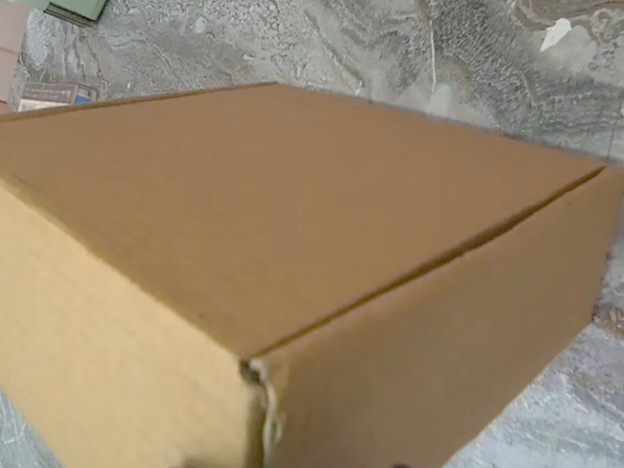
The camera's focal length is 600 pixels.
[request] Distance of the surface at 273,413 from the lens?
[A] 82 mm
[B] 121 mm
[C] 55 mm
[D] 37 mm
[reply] [A] 82 mm
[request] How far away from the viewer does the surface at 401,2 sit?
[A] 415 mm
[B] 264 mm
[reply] [B] 264 mm
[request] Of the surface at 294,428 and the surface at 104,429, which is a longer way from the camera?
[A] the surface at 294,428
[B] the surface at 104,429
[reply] [B] the surface at 104,429
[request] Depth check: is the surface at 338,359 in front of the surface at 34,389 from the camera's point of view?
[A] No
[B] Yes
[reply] [B] Yes
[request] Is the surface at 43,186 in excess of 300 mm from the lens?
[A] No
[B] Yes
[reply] [A] No
